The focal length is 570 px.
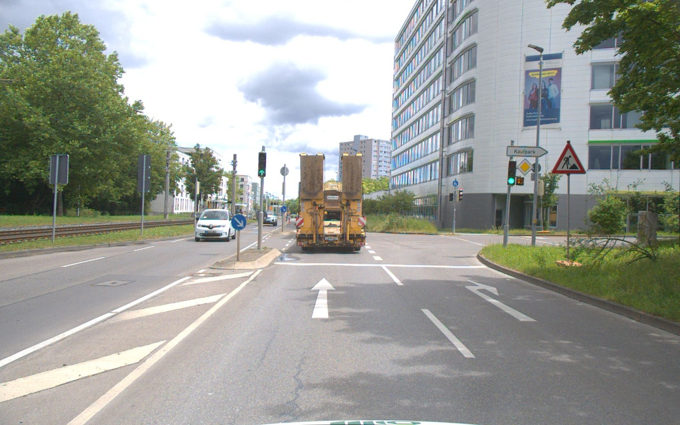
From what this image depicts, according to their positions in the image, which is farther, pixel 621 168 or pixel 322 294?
pixel 621 168

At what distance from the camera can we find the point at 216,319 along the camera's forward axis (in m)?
8.05

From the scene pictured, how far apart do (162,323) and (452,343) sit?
3.91m

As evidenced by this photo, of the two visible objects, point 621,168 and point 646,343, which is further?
point 621,168

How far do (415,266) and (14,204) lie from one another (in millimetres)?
54847

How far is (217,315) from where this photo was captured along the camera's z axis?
836cm

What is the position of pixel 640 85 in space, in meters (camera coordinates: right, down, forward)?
(5.85, -2.34, 11.35)

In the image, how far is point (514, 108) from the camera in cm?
5237

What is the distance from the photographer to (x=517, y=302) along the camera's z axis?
32.9 ft

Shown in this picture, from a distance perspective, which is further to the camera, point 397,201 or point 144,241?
point 397,201

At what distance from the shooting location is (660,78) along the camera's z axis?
11.1m

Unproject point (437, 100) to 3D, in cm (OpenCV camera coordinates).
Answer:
(1116, -1255, 6955)

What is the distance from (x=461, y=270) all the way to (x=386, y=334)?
8.58 meters

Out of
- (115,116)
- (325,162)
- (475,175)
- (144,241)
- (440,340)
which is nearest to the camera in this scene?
(440,340)

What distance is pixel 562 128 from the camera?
50.2m

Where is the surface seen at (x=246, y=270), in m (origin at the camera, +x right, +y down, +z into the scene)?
(-2.53, 1.50, 14.65)

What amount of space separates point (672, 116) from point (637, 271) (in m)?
3.38

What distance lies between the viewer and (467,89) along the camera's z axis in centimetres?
5784

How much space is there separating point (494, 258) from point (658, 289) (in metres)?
7.52

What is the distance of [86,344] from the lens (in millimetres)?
6504

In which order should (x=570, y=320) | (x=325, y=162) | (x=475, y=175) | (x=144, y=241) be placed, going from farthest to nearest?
(x=475, y=175), (x=144, y=241), (x=325, y=162), (x=570, y=320)

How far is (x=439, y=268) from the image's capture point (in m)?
15.7

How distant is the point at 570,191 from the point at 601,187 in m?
7.43
